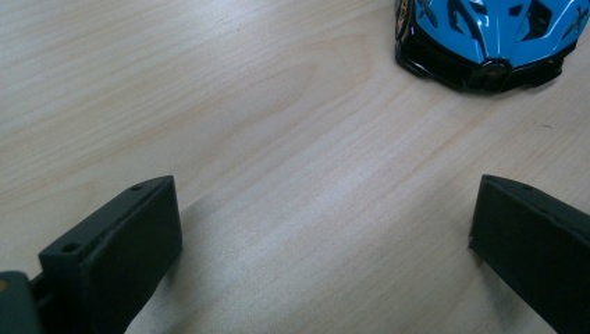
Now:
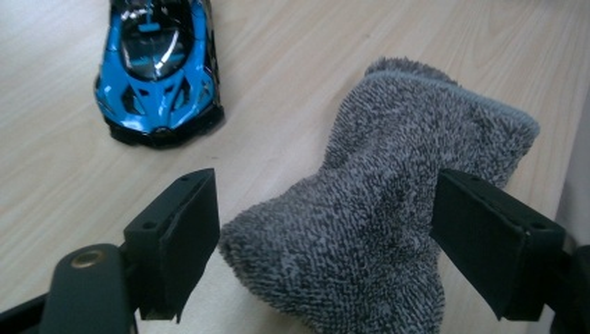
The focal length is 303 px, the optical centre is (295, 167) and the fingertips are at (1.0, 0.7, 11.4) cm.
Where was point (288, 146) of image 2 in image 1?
out of view
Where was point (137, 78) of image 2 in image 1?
out of view
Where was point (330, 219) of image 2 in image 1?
out of view
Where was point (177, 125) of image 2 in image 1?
[520, 65]
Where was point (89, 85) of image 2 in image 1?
out of view
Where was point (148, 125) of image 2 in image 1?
[477, 54]
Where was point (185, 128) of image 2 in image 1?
[522, 73]
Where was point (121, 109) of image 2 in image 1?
[445, 20]
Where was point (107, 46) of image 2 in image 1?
out of view
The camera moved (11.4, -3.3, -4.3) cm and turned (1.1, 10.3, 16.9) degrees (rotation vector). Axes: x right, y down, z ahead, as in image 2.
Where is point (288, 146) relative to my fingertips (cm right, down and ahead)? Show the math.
Same point in image 1: out of view, so can't triangulate
Depth by eye ≈ 18.2 cm
Right of the camera = (x - centre x) * depth / focal length = (288 - 295) * 18.2 / 303 = -0.4 cm
Down from the camera = (y - centre y) * depth / focal length = (146 - 167) * 18.2 / 303 = -1.3 cm
From the fingertips = (right, down, depth) - fingertips = (-0.4, -1.3, 18.2) - (1.0, 0.7, 11.4) = (-1.4, -2.0, 6.8) cm
Between the fingers? no
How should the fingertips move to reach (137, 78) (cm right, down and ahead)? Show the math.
Same point in image 1: out of view, so can't triangulate
Depth by eye ≈ 17.2 cm
Right of the camera = (x - centre x) * depth / focal length = (137 - 295) * 17.2 / 303 = -9.0 cm
Down from the camera = (y - centre y) * depth / focal length = (78 - 167) * 17.2 / 303 = -5.1 cm
From the fingertips = (right, down, depth) - fingertips = (-9.0, -5.1, 17.2) - (1.0, 0.7, 11.4) = (-10.0, -5.8, 5.8) cm
Between the fingers? no
